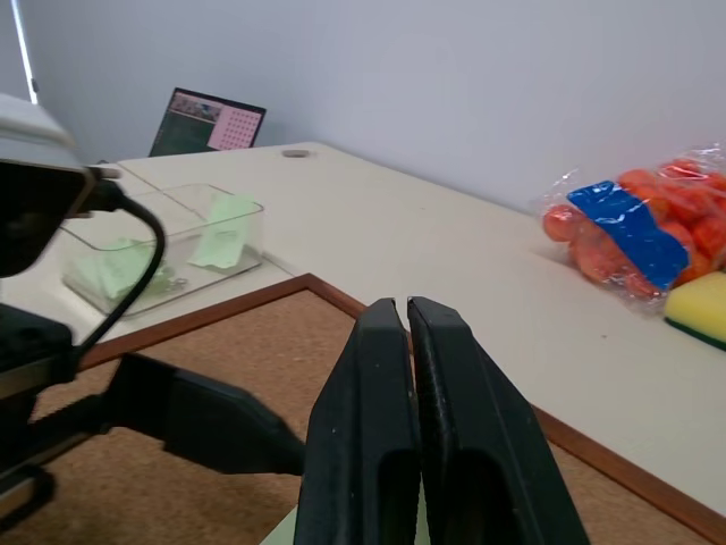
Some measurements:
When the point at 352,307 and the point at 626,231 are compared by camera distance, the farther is the point at 626,231.
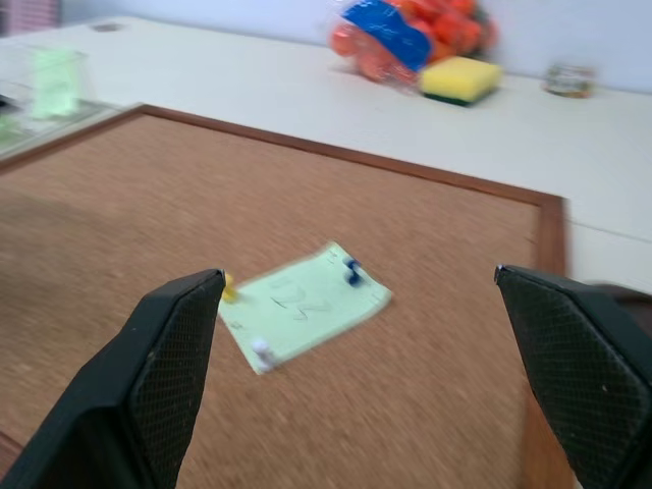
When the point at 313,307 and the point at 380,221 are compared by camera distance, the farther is the point at 380,221.
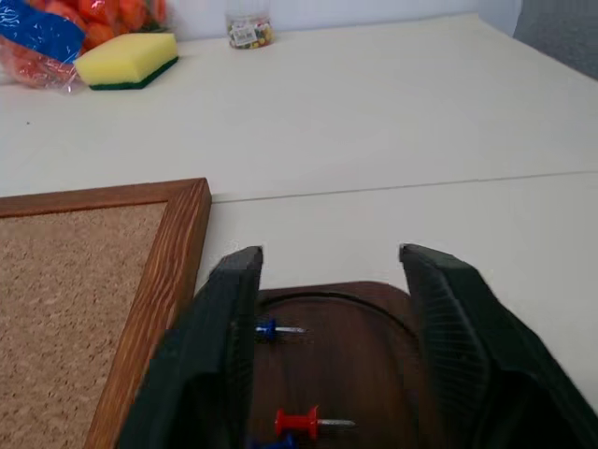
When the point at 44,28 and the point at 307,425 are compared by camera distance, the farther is the point at 44,28.
